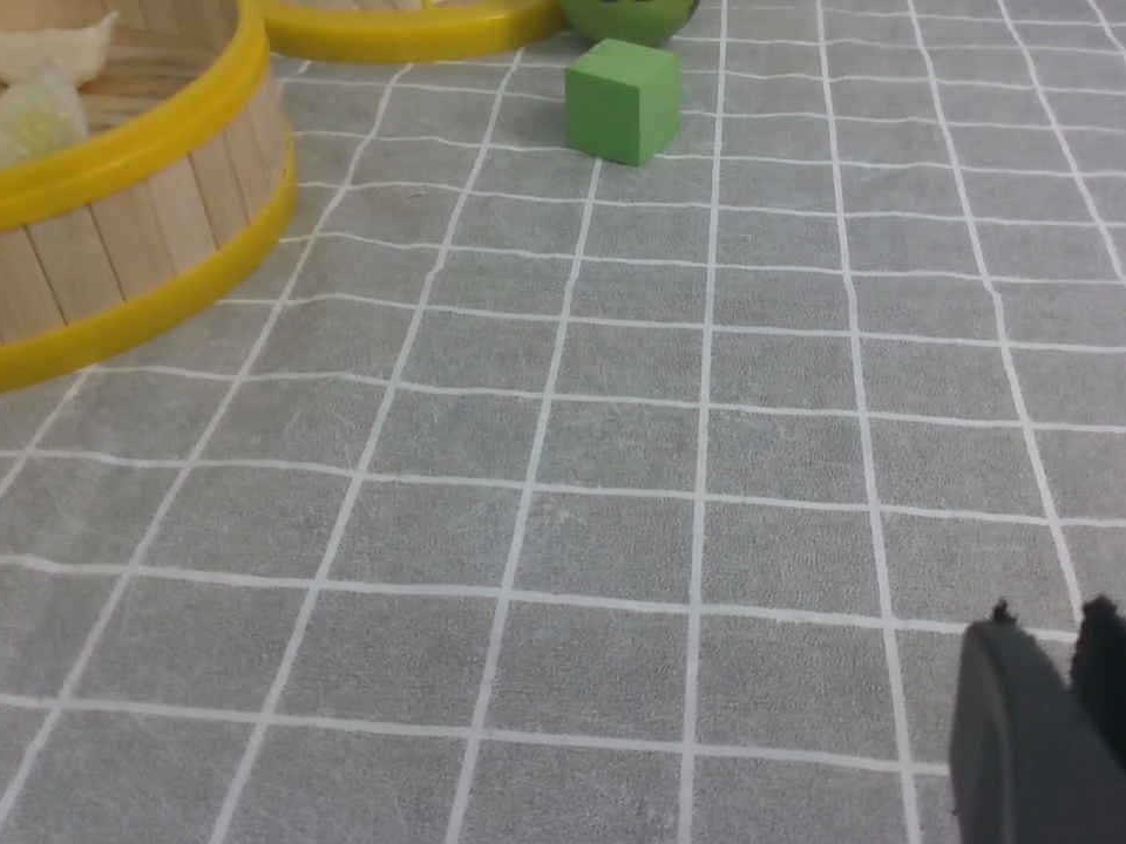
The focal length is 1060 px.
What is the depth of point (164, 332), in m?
0.359
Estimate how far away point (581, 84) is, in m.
0.430
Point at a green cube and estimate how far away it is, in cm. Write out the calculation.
Location: (624, 99)
Edge pixels: (566, 100), (679, 105)
Size in pixels = sqrt((679 - 566)^2 + (105 - 100)^2) = 113 px
Real size ≈ 4.8 cm
Depth = focal length * real size / size in pixels = 1060 * 4.8 / 113 = 45.0 cm
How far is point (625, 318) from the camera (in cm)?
36.7
